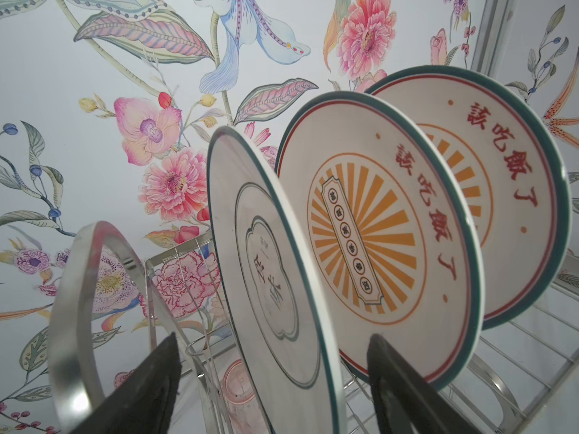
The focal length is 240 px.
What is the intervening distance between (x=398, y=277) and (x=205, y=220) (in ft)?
1.159

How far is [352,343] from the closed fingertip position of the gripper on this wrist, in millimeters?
138

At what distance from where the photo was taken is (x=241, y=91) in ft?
1.230

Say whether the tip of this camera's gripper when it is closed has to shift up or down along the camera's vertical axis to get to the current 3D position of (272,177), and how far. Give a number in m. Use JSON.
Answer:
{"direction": "up", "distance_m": 0.063}

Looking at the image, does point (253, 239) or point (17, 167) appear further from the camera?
point (17, 167)

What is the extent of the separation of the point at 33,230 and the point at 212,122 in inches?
11.11

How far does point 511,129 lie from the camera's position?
0.487 feet

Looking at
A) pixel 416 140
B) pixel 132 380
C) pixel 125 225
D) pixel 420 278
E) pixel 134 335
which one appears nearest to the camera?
pixel 132 380

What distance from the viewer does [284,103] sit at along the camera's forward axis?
0.417 metres

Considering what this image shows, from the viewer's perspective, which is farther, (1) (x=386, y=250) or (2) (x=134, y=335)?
(2) (x=134, y=335)

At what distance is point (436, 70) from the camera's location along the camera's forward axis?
6.66 inches

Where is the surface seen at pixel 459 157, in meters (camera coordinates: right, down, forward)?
(0.122, -0.040, 0.185)

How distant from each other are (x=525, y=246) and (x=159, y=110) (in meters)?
0.398

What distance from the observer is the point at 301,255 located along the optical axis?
0.279 feet

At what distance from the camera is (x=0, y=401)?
0.373 meters

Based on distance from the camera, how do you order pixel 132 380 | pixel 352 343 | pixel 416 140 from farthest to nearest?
1. pixel 352 343
2. pixel 416 140
3. pixel 132 380

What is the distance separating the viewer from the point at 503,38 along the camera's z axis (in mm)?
543

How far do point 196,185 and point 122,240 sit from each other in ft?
0.670

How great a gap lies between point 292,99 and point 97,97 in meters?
0.284

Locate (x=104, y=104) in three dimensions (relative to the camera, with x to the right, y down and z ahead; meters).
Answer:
(-0.239, -0.135, 0.294)

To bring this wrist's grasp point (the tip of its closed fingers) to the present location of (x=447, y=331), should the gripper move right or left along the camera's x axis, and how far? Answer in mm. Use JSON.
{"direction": "right", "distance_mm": 85}

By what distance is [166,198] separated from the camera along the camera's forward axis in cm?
38.4

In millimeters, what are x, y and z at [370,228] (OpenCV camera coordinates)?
(56, 7, 177)

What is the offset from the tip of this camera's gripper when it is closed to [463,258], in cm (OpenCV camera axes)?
(8.2, -3.2, 1.6)

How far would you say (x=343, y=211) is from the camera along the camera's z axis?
0.651 feet

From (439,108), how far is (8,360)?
640mm

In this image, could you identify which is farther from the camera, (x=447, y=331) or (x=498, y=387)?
(x=498, y=387)
